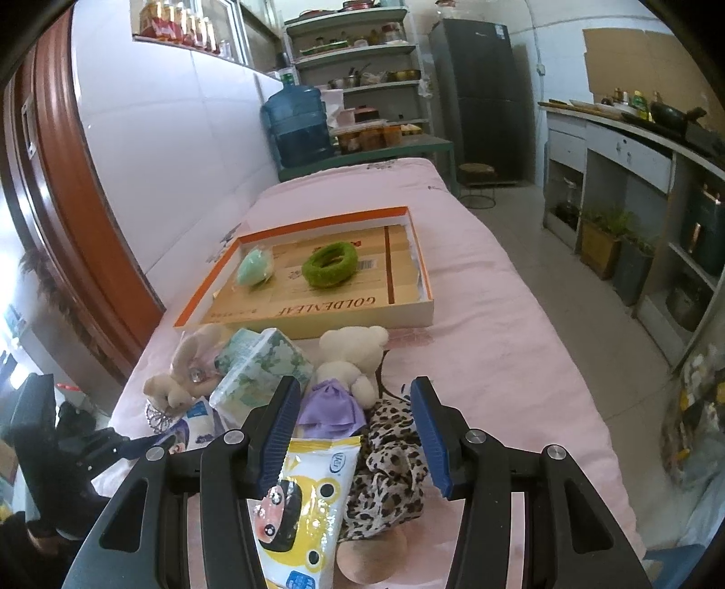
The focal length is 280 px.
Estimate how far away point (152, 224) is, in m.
0.39
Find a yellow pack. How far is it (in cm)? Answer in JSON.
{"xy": [304, 508], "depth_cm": 13.4}
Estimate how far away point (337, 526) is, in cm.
11.7
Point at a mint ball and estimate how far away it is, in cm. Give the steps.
Position in the image: (255, 267)
Edges: (247, 287), (266, 249)
Size in pixels = √((266 - 247)² + (287 - 249)²) = 42 px
Actual size ≈ 5.7 cm
Distance from the camera = focal length · actual size / size in pixels = 280 · 5.7 / 42 = 38.0 cm
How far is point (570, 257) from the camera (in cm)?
112.3
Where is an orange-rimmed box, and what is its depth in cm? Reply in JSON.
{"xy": [408, 313], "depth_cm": 24.8}
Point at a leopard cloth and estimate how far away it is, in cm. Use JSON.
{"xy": [390, 471], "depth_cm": 12.4}
